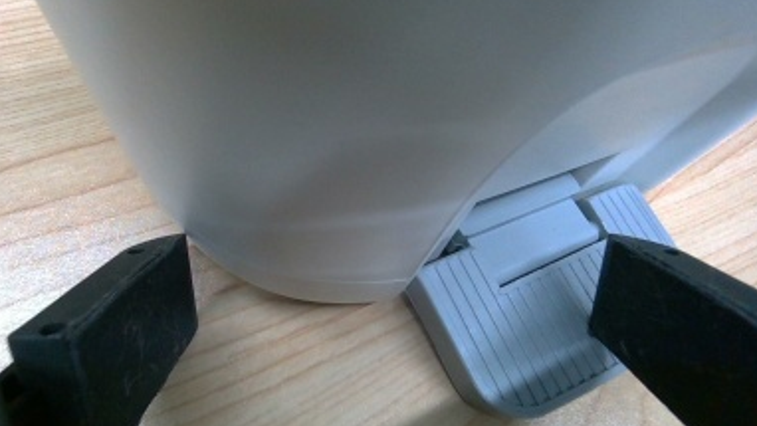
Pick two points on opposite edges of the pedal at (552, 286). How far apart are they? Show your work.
Physical size ≈ 6.2 cm
Edge pixels: (436, 351), (662, 226)
Apparent size = √((662 - 436)² + (351 - 226)²) = 258 px
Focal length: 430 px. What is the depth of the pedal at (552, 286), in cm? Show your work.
Distance = focal length · physical size / apparent size = 430 · 6.2 / 258 = 10.3 cm
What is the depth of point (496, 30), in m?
0.038
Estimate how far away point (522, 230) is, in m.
0.106
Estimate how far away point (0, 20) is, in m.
0.133
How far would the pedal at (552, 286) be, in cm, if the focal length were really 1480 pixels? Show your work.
Distance = focal length · physical size / apparent size = 1480 · 6.2 / 258 = 35.6 cm
